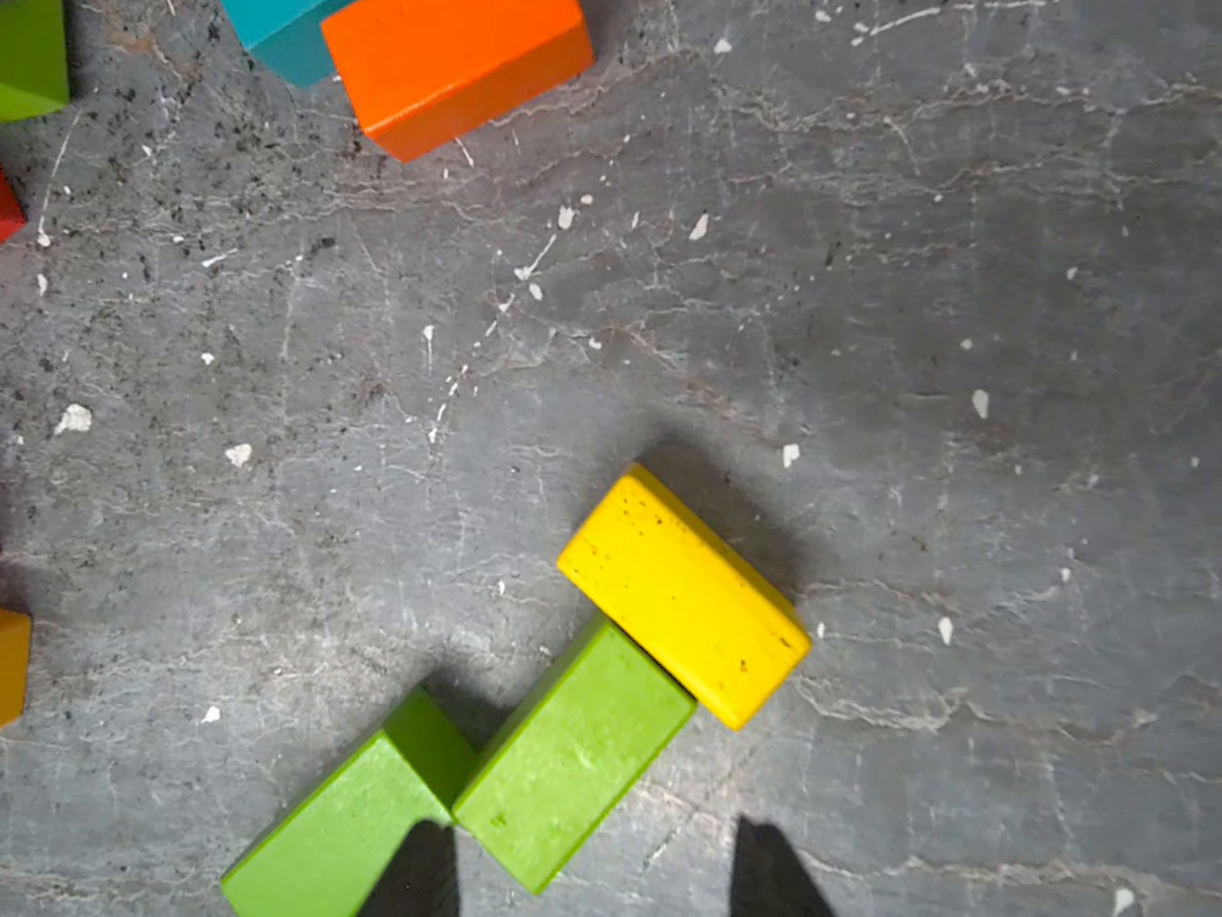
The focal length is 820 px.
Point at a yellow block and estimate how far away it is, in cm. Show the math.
Location: (690, 600)
Edges: (594, 510), (778, 684)
Apparent span = sqrt((778 - 594)**2 + (684 - 510)**2) = 253 px
Actual span ~ 5.8 cm
Distance from the camera = focal length * actual span / apparent span = 820 * 5.8 / 253 = 18.8 cm
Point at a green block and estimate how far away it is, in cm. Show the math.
Location: (601, 716)
Edges: (488, 849), (649, 658)
Apparent span = sqrt((649 - 488)**2 + (849 - 658)**2) = 250 px
Actual span ~ 6.0 cm
Distance from the camera = focal length * actual span / apparent span = 820 * 6.0 / 250 = 19.7 cm
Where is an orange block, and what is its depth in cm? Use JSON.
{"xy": [463, 38], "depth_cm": 19.5}
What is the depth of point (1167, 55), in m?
0.207
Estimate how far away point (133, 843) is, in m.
0.242
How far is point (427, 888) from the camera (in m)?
0.082
